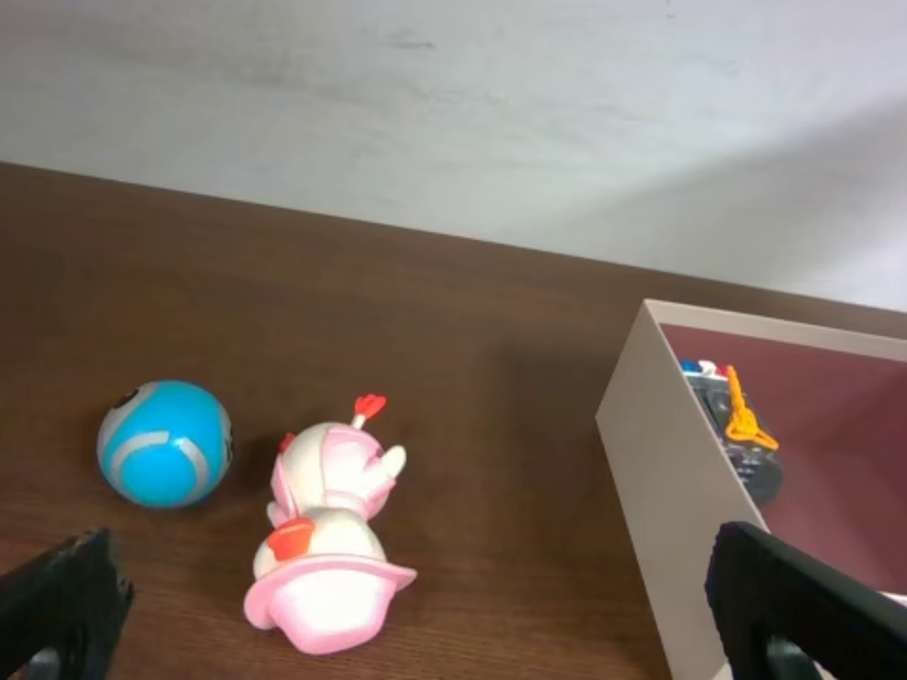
The pink-and-white toy at (327,584) remains still. In the picture, must the blue ball toy at (167,427) travel down or up to get to it?
Answer: Down
To bring the blue ball toy at (167,427) to the pink-and-white toy at (327,584), is the motion to the right or to the left in the image?
Answer: Right
